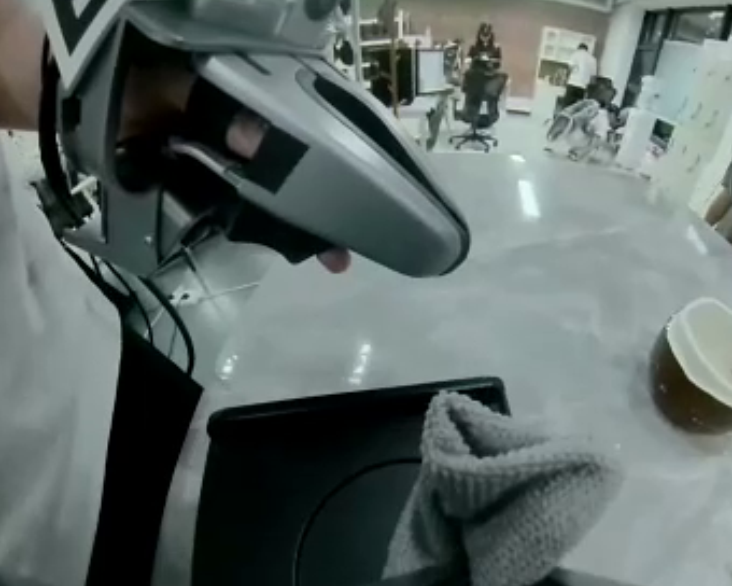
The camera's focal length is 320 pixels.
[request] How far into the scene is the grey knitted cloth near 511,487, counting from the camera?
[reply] 2.7 in
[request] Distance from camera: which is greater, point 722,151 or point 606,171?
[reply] point 722,151
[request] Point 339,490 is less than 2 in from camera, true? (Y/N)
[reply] N
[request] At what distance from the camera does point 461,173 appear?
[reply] 22.7 in
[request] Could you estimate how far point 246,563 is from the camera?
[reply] 4.0 in
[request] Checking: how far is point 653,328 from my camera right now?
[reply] 8.9 in
